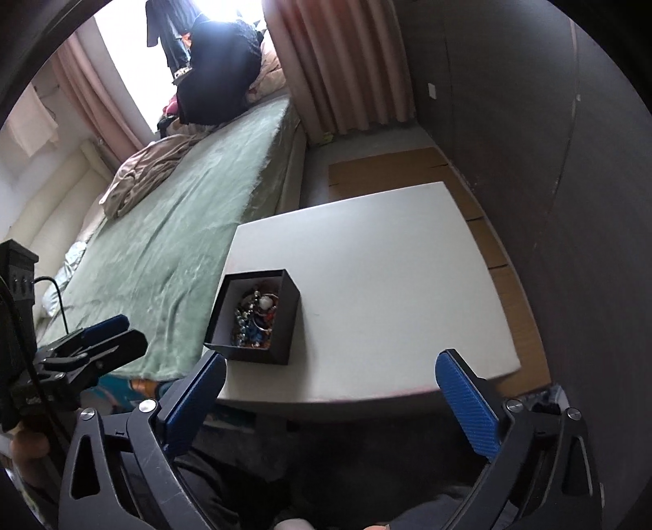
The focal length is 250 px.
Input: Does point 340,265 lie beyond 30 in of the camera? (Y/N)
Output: N.
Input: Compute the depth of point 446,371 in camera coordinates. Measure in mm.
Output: That's 96 mm.
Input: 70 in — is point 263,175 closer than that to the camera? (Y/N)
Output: Y.
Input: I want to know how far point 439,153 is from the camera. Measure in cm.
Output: 123.7 cm, roughly.
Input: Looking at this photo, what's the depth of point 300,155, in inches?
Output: It's 50.1 in away.
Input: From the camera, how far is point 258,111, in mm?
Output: I'd say 1229 mm.
